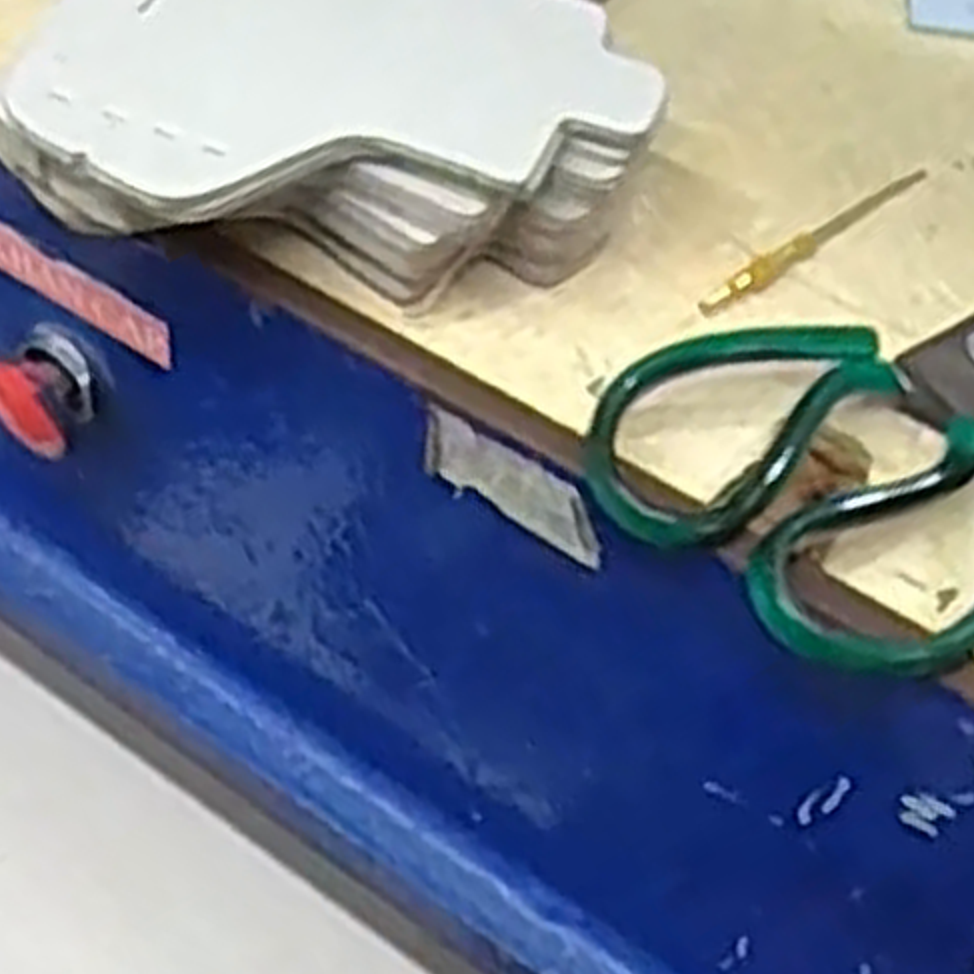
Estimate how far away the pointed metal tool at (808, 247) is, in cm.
47.1
